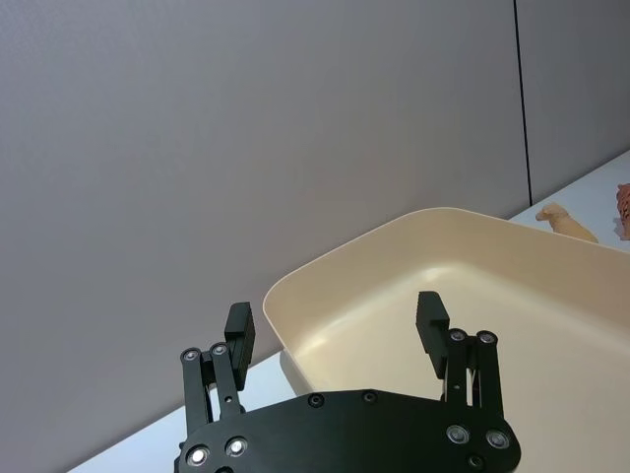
Depth check: which is nearer the camera, the surface at x=104, y=78 or the surface at x=194, y=415? -> the surface at x=194, y=415
What is the Euclidean distance between the surface at x=60, y=399 and the surface at x=104, y=78? -> 0.264 m
How far does the camera sit from the surface at x=365, y=222? -> 0.431 m
I'm checking: the surface at x=150, y=54 further than 0.1 m from the camera? -> yep
the depth at the surface at x=60, y=399? -> 0.325 m
Given 0.11 m, is the surface at x=40, y=63 nearer the camera than that? -> nope
Please report the distance between the lens and the surface at x=622, y=259. -> 0.292 m
